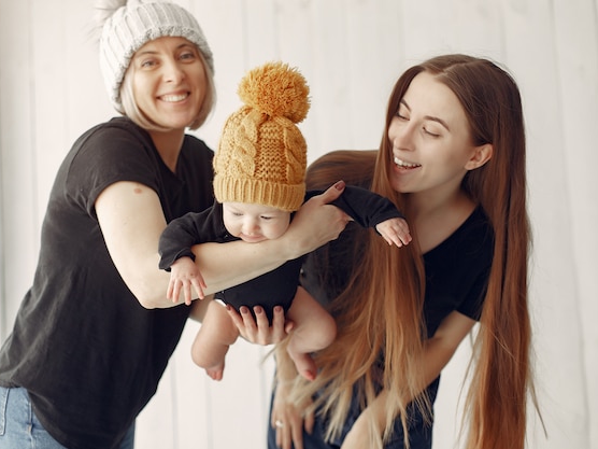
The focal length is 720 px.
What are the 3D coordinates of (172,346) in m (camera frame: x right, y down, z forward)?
(-0.24, 0.23, 1.34)

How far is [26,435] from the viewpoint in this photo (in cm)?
125

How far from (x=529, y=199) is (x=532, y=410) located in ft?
1.58

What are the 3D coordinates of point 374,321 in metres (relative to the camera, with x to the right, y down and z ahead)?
(0.14, 0.18, 1.38)

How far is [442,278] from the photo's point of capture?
4.63 ft

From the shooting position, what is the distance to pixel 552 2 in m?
1.66

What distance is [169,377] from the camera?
2002mm

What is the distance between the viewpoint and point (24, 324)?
126 centimetres

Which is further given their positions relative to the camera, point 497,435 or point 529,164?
point 529,164

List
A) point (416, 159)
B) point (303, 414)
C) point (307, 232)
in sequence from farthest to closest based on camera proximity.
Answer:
1. point (303, 414)
2. point (416, 159)
3. point (307, 232)

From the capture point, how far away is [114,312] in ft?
4.03

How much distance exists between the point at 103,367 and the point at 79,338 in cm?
7

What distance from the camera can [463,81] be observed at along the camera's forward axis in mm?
1247

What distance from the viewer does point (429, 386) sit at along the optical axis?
1.53 metres

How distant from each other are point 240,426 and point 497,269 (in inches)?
36.0

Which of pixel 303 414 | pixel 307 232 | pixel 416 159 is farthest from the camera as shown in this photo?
pixel 303 414

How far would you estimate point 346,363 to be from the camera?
142cm

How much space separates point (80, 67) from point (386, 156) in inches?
43.2

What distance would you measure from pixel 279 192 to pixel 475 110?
0.45 meters

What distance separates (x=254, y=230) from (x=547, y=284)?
3.06 feet

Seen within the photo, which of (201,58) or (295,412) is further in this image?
(295,412)

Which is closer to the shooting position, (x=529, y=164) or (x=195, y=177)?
(x=195, y=177)

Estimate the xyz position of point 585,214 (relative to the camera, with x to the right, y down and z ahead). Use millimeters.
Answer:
(658, -22, 1672)
